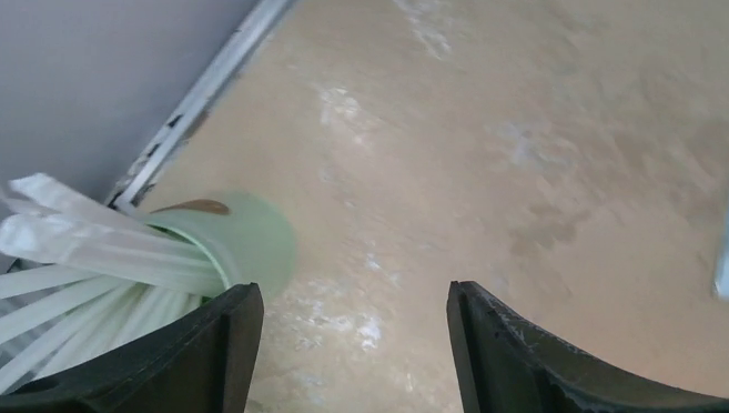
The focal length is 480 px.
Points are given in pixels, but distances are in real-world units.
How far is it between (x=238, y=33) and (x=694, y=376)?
51.6 centimetres

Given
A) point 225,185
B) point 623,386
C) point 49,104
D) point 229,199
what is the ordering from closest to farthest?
point 623,386 → point 49,104 → point 229,199 → point 225,185

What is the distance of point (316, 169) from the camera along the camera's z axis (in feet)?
1.370

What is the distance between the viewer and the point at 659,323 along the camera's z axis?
412 millimetres

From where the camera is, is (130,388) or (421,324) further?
(421,324)

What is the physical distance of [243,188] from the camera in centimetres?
42.4

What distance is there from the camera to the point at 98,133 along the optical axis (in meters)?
0.391

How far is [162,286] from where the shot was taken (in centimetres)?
29.7

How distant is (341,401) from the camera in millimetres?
442

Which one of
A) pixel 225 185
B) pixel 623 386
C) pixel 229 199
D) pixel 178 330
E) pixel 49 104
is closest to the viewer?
pixel 623 386

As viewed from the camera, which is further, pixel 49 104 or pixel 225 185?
pixel 225 185

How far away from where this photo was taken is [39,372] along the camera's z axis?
0.842 ft

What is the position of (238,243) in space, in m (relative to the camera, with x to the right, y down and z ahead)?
(-0.081, 0.024, 0.310)

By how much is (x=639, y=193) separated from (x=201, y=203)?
35.7 cm

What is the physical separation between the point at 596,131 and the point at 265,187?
0.288 metres

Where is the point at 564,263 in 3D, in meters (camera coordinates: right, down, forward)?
(0.176, 0.050, 0.411)

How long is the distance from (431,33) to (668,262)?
0.286m

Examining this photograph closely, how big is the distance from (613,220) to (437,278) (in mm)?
160

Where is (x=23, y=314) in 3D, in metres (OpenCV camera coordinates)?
(-0.180, 0.057, 0.255)

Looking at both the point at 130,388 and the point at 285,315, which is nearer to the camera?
the point at 130,388

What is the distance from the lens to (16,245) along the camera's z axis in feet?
0.682

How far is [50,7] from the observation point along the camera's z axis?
260mm

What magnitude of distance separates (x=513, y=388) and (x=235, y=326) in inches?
2.67
